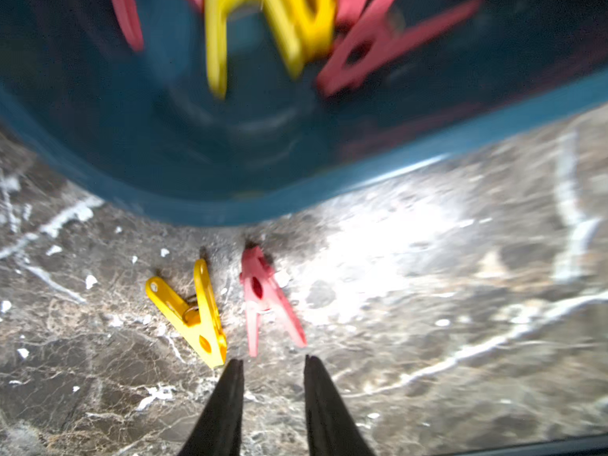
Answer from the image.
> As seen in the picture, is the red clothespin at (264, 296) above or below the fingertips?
The red clothespin at (264, 296) appears above the fingertips in the picture.
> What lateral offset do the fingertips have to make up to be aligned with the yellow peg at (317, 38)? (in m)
0.016 m to the right, roughly.
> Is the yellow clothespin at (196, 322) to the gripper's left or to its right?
Left, judging by the image.
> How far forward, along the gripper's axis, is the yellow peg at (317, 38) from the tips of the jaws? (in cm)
4.6 cm along the approach axis.
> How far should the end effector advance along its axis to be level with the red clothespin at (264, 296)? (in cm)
About 3.5 cm.
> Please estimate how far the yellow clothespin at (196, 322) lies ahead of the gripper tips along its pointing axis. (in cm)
3.6 cm forward.
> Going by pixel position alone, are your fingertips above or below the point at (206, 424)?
The fingertips appear above the point at (206, 424) in the photo.
